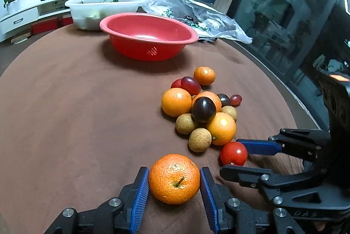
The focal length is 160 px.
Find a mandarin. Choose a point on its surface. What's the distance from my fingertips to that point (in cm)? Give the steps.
Where the fingertips would meet: pixel (173, 173), depth ≈ 13.1 cm
Mandarin: pixel (174, 178), depth ≈ 10.3 cm
Ahead = object depth − fingertip depth = 10.3 − 13.1 = -2.8 cm
Right of the fingertips ≈ 0.0 cm
Down from the fingertips ≈ -0.4 cm
Distance = √(ahead² + right² + down²) = √((-2.8)² + 0.0² + (-0.4)²) = 2.8 cm
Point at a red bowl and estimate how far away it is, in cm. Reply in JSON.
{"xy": [147, 34], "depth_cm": 33.2}
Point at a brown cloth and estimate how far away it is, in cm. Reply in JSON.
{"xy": [62, 120], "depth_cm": 15.8}
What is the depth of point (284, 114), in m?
0.300
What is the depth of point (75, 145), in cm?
14.7
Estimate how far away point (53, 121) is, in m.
0.153
